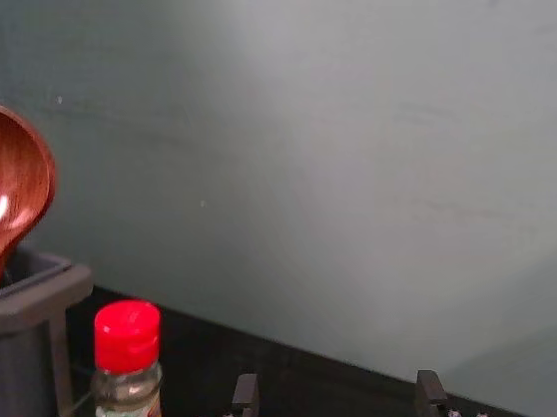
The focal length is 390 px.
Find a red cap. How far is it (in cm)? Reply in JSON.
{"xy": [127, 324], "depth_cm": 18.5}
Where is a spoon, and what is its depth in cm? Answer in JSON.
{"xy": [23, 167], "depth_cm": 22.1}
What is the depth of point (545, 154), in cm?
59.9
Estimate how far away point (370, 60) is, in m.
0.618
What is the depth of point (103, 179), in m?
0.806
